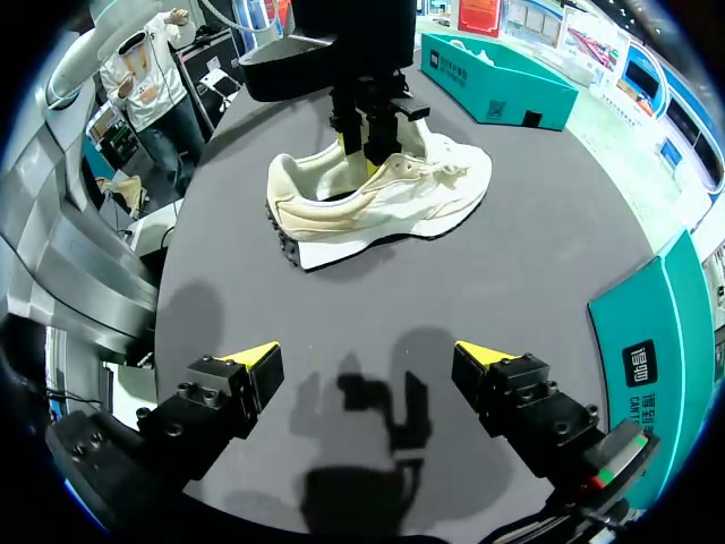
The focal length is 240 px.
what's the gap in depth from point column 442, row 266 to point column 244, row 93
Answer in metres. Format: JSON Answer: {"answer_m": 0.335}
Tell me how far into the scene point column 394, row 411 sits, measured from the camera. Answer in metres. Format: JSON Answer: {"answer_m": 0.199}
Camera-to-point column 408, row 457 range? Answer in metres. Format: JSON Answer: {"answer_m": 0.174}
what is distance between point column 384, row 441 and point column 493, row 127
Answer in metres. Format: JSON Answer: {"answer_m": 0.562}
